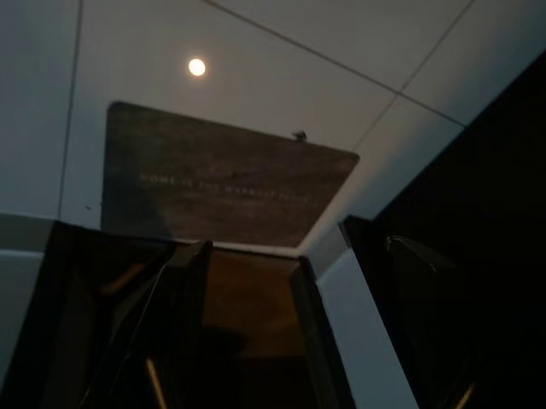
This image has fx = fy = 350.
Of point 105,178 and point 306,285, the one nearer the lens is point 105,178.
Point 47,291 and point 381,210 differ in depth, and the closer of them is point 47,291.
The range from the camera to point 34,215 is seventy-nine centimetres.
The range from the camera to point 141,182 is seventy-eight centimetres.
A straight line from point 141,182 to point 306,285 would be sixty-one centimetres long.
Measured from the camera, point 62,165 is seventy-one centimetres away.
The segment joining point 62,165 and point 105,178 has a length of eight centimetres.
